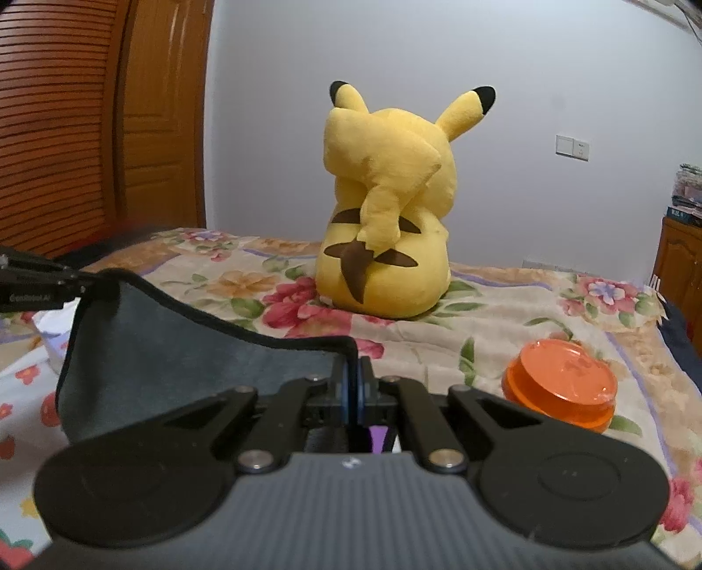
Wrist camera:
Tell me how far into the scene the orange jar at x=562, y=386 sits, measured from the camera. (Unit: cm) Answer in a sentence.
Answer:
In camera coordinates, the orange jar at x=562, y=386 has a depth of 15.2 cm.
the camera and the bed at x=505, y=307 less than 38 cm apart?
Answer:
No
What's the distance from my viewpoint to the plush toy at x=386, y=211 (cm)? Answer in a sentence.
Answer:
In camera coordinates, the plush toy at x=386, y=211 has a depth of 46.6 cm.
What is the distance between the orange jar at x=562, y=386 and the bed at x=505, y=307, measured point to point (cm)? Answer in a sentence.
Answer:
The Euclidean distance from the orange jar at x=562, y=386 to the bed at x=505, y=307 measures 45.9 cm.
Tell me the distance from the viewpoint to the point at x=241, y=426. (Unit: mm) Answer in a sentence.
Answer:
The estimated depth of the point at x=241, y=426 from the camera is 72 mm.
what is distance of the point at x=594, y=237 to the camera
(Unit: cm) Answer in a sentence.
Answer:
In camera coordinates, the point at x=594, y=237 has a depth of 123.0 cm.
